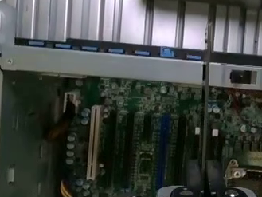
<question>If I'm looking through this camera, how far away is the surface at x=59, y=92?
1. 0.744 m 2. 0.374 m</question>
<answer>2</answer>
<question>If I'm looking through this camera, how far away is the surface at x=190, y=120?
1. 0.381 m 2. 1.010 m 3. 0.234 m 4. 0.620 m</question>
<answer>1</answer>
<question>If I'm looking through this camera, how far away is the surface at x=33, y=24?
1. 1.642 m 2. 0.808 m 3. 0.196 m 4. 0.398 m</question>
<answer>4</answer>
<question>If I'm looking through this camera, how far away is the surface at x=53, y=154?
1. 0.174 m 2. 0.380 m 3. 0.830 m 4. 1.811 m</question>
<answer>2</answer>
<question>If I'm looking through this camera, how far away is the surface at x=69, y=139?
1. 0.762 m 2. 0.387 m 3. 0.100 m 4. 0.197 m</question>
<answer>2</answer>
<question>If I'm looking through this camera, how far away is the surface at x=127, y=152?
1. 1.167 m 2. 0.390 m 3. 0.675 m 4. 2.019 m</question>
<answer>2</answer>
